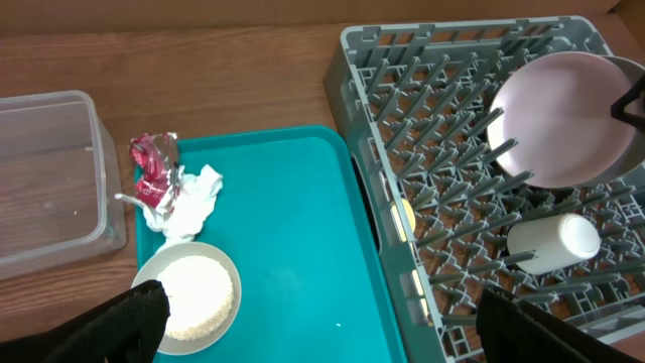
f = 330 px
> If you had to point to where the red-and-silver wrapper is, would you point left or right of centre?
left
> Would a gripper nudging the bowl at column 173, row 347 straight to the image's closest side edge push it right or left?
left
> If this image were projected onto a see-through screen, is the red-and-silver wrapper on the right or left for viewers on the projector's side?
left
